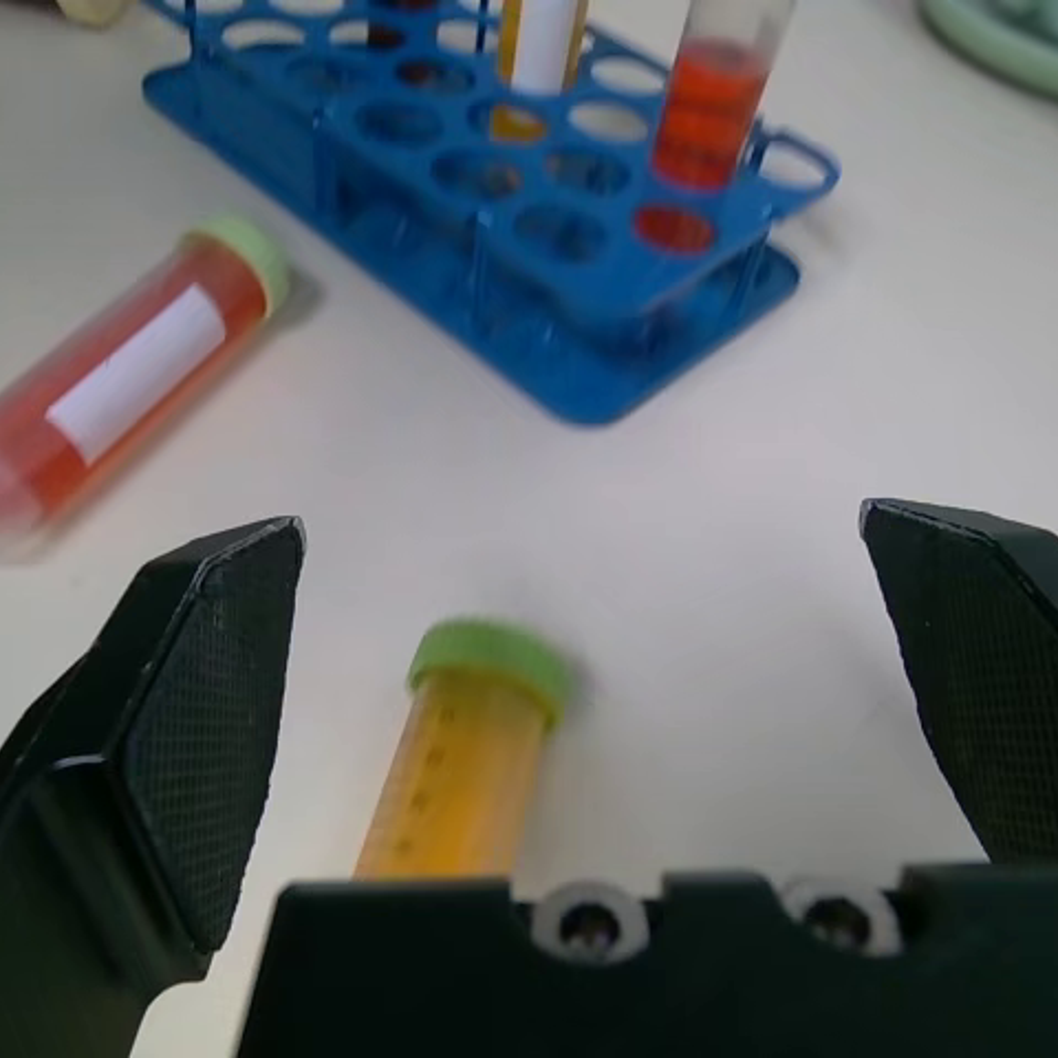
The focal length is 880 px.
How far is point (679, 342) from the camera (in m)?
0.282
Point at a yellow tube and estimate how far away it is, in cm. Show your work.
Position in the image: (472, 748)
Edges: (399, 741), (535, 778)
Apparent size = sqrt((535 - 399)**2 + (778 - 741)**2) = 141 px
True size ~ 2.9 cm
Depth = focal length * true size / apparent size = 880 * 2.9 / 141 = 18.1 cm
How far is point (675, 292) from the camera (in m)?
0.244
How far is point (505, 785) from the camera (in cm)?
17.8
